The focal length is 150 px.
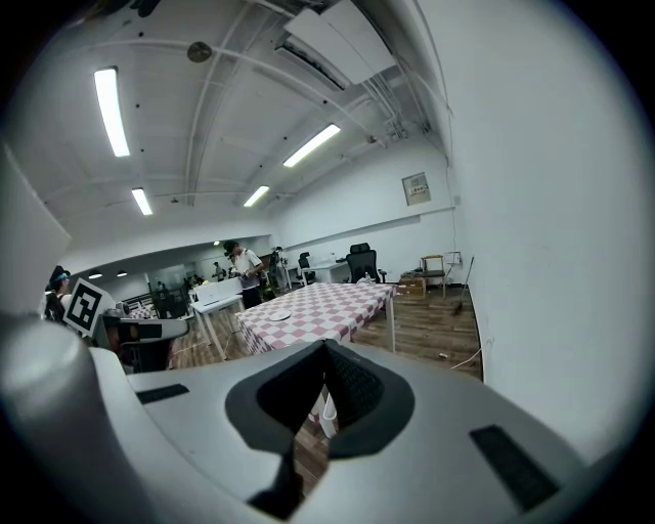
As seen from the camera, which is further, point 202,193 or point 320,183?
point 320,183

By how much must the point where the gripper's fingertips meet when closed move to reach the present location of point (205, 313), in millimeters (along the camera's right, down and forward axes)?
(-1471, 530, 1467)

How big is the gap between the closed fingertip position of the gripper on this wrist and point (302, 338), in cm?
68.1

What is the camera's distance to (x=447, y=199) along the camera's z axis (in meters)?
2.158

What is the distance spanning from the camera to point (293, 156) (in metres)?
2.258

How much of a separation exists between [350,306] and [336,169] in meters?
3.600

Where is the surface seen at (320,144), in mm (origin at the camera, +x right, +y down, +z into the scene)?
(-104, -2419, 2630)

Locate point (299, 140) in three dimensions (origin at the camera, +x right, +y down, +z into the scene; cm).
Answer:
(-51.0, -239.6, 246.9)

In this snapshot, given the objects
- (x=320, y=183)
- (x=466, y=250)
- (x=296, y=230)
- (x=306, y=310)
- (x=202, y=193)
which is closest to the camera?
(x=306, y=310)

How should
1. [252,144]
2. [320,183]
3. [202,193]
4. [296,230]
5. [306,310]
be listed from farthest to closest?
[296,230] → [320,183] → [202,193] → [252,144] → [306,310]

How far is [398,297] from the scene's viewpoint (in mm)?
2682

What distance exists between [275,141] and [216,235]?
327.7 centimetres

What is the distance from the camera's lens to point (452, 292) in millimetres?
2239

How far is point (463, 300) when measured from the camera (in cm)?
187.9

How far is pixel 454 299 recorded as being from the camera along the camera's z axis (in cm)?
199.7

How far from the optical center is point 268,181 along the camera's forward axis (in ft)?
12.273

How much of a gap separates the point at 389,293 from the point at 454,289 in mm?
2204

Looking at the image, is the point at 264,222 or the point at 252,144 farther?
the point at 264,222

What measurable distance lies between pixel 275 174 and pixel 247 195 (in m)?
1.386

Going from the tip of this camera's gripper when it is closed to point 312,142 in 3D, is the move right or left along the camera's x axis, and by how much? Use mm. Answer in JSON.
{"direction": "left", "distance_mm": 198}

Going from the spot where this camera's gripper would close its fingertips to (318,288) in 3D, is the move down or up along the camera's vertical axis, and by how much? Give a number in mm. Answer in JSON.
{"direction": "down", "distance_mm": 182}

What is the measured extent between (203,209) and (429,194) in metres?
5.790

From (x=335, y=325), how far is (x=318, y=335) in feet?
0.344

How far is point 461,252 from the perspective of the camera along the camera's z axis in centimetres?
220.3

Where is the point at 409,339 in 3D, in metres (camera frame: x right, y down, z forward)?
(0.927, 0.811, 1.504)

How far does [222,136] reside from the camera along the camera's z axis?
191.4 centimetres

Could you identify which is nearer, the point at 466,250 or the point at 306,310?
the point at 306,310
